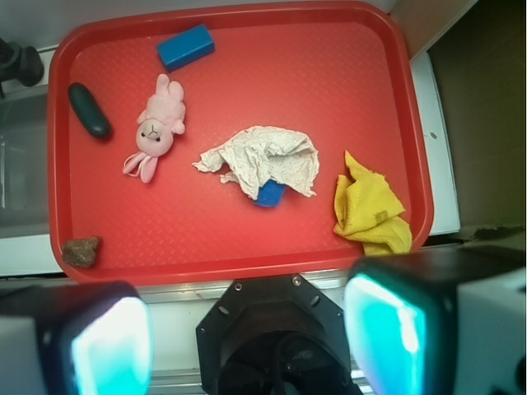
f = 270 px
spatial distance the crumpled white paper towel at (x=263, y=160) to the folded yellow cloth at (x=370, y=211) = 124 millimeters
the pickle at (x=90, y=109) width across = 26 millimeters
depth reading for the crumpled white paper towel at (x=263, y=160) = 276 millimeters
